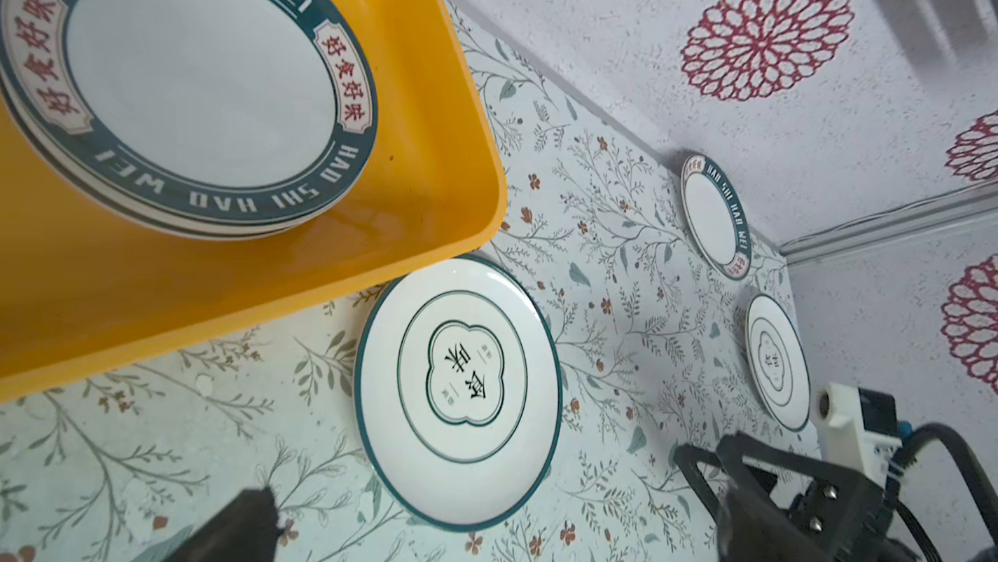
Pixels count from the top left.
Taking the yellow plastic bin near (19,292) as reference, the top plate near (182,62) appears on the right side in the photo.
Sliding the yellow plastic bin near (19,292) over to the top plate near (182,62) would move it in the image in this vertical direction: up.
